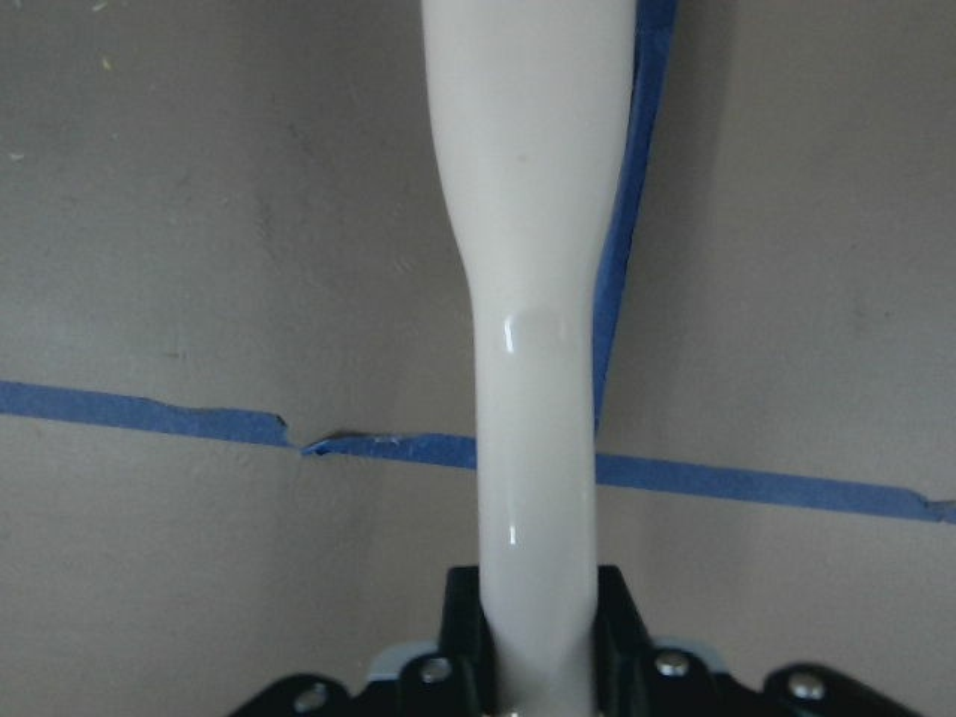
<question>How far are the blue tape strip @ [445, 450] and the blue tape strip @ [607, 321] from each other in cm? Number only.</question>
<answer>5.9</answer>
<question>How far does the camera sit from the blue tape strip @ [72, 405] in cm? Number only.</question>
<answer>19.5</answer>
